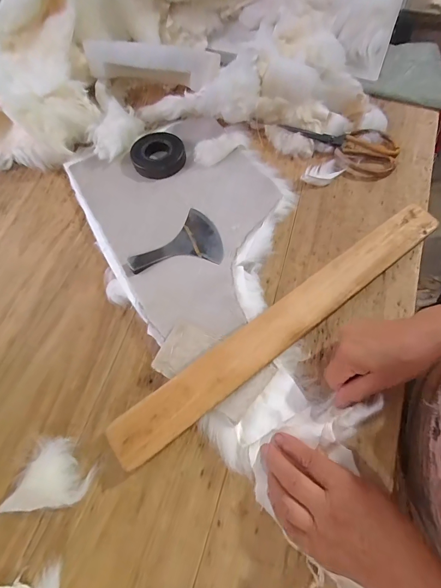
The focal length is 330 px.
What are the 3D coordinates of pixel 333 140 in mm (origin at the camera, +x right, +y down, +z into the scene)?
(196, -266, 520)

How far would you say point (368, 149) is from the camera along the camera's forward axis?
1.668 feet

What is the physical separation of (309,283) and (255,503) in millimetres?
247

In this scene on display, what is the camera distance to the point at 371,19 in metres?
0.546

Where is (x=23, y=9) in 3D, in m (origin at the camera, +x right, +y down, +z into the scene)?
(-0.357, -0.522, 0.574)

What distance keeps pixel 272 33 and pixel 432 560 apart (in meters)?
0.849

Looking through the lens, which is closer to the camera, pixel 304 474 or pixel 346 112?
pixel 304 474

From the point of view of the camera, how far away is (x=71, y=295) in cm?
47.8

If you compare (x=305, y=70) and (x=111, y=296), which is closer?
(x=111, y=296)

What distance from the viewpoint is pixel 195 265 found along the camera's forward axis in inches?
17.89

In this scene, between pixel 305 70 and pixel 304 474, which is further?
pixel 305 70

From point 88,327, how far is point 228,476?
249mm

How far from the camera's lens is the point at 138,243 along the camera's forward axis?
1.631 feet

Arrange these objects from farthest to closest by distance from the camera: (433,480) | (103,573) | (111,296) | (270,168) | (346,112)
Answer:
1. (346,112)
2. (270,168)
3. (111,296)
4. (103,573)
5. (433,480)

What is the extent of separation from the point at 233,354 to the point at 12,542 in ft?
0.930

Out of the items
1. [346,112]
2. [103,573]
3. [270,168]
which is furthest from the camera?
[346,112]

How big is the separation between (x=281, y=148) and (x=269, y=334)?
33.4cm

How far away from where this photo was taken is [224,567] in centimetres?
34.4

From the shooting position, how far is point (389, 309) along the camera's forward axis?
406 mm

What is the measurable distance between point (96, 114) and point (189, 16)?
0.340 m

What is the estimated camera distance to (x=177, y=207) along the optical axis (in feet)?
1.668

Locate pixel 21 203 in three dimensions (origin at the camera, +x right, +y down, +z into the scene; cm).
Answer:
(-33.0, -15.6, 56.5)

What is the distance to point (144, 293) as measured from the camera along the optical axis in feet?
1.460
